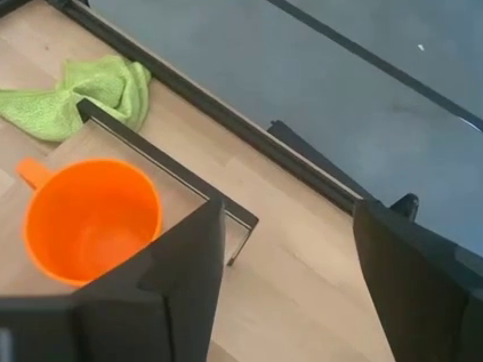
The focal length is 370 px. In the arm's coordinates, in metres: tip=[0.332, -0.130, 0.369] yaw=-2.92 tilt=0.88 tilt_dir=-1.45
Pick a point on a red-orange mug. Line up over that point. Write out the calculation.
Red-orange mug: pixel (93, 219)
Going straight down, the gripper lands at: (229, 329)
Gap right in the picture ≈ -0.123 m
Gap up in the picture ≈ 0.066 m
Picture right, in the arm's axes = (cos(yaw), sin(yaw)) = (cos(-2.92), sin(-2.92)) = (-0.976, -0.220)
Picture up, in the arm's axes = (-sin(yaw), cos(yaw)) = (0.220, -0.976)
Move = gap right × picture right + gap up × picture up = -0.123 × (-0.976, -0.220) + 0.066 × (0.220, -0.976) = (0.135, -0.037) m
New position = tip + move = (0.332, -0.130) + (0.135, -0.037) = (0.467, -0.167) m
Distance to move = √(0.135² + (-0.037)²) = 0.140 m
Lined up before moving (within 0.02 m)? 0.140 ≥ 0.02, so no
